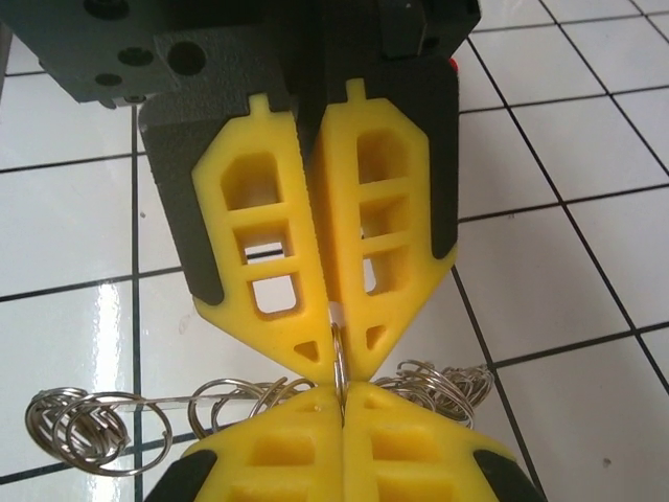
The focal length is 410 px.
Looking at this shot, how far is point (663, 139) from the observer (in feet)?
1.11

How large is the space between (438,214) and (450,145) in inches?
0.55

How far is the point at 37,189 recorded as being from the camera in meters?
0.28

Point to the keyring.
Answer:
(78, 427)

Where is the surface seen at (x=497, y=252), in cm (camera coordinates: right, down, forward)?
(11.1, -0.2, 28.0)

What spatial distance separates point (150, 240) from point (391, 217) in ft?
0.73

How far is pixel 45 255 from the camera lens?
0.26 meters

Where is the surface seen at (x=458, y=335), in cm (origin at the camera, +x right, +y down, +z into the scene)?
(7.6, 4.9, 25.1)

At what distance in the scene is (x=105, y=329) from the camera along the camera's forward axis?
239mm

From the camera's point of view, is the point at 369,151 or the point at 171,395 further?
the point at 171,395

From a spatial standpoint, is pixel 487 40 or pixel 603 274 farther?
pixel 487 40

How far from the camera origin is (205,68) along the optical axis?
0.07 m

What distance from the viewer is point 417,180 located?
83 millimetres

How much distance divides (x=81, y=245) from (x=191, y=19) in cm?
23.7

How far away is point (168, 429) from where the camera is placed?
0.22 meters

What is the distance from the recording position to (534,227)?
291 millimetres

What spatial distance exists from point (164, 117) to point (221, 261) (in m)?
0.03

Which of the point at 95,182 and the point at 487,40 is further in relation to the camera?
the point at 487,40
